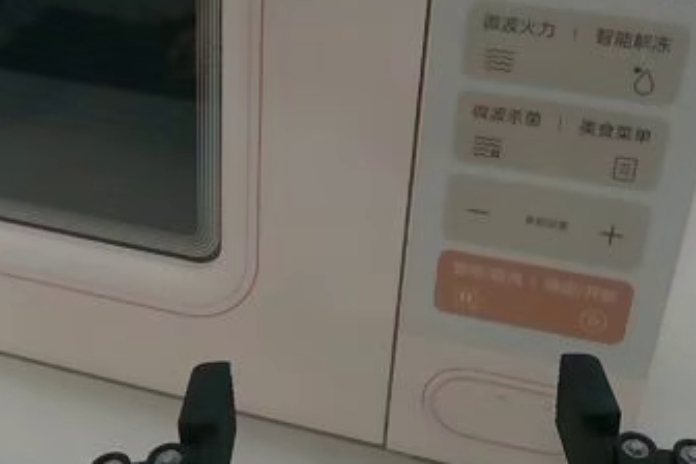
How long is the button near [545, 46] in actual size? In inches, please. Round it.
Roughly 2 inches
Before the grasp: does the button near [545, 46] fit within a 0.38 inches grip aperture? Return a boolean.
False
